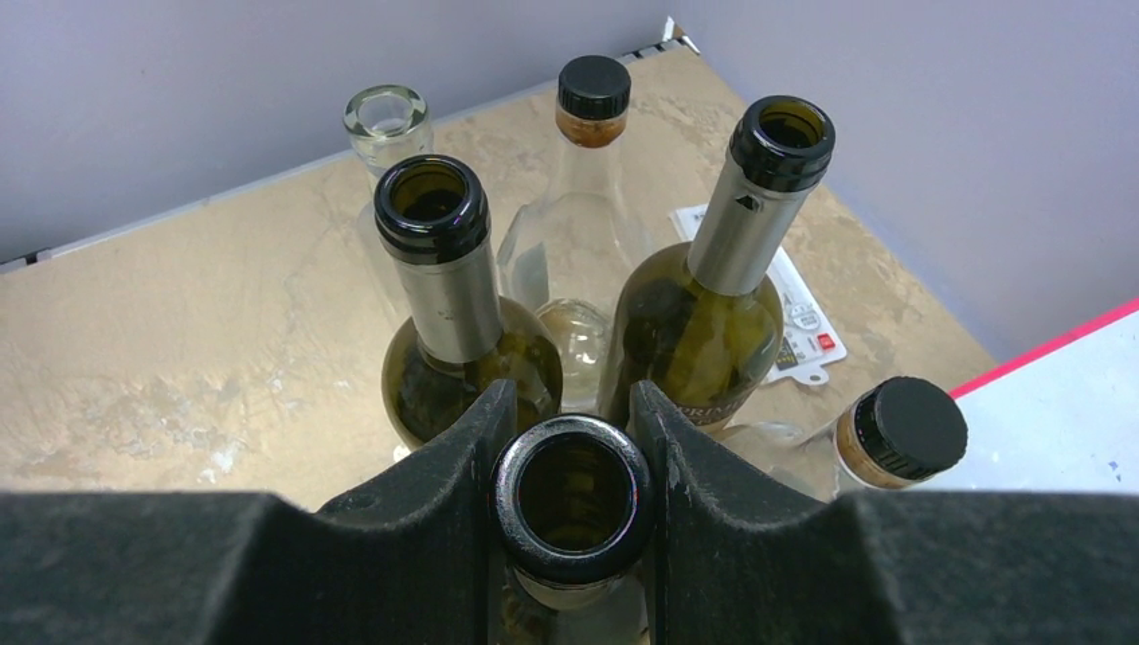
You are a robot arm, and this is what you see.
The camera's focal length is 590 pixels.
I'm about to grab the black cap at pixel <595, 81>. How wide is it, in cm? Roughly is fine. 3 cm.
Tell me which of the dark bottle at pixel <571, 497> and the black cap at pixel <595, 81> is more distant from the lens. The black cap.
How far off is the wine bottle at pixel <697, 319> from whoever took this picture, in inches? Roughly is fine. 9 in.
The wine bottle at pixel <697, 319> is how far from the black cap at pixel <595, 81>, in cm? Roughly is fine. 10 cm.
